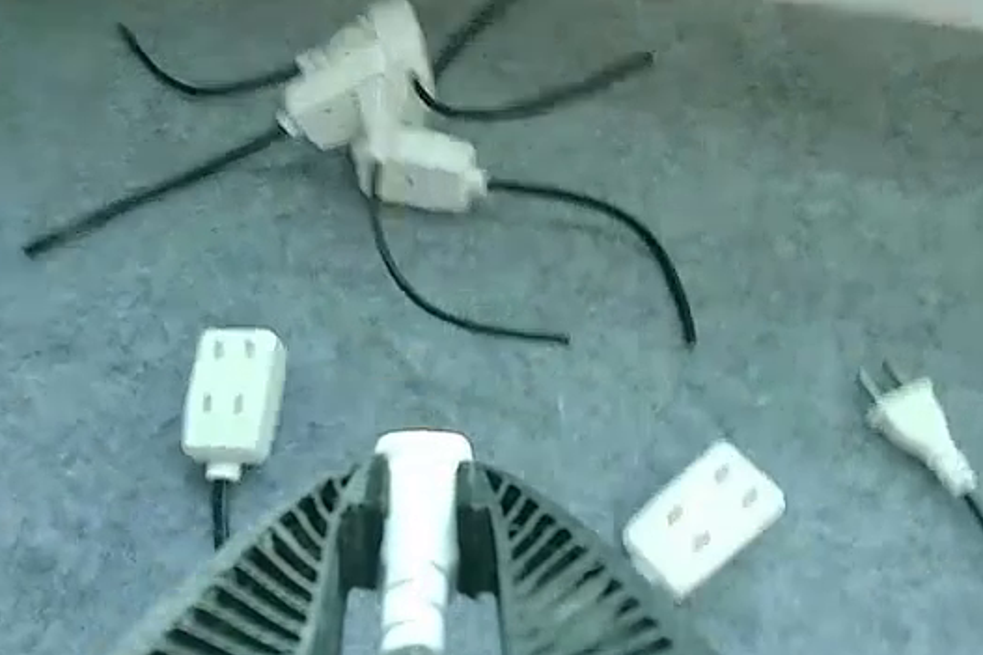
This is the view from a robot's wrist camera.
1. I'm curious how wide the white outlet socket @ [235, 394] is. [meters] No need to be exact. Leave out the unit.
0.03
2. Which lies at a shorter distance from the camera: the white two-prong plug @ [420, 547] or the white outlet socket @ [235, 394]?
white two-prong plug
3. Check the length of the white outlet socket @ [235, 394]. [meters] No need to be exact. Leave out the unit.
0.06
